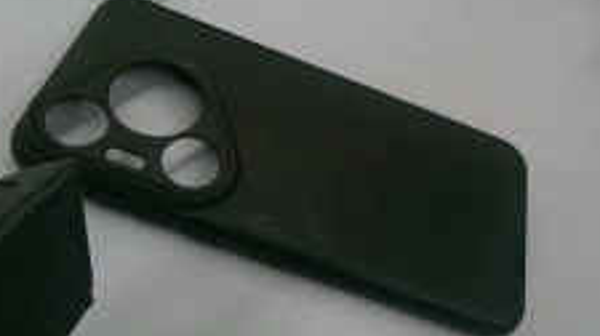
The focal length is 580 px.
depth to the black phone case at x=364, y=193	19 cm
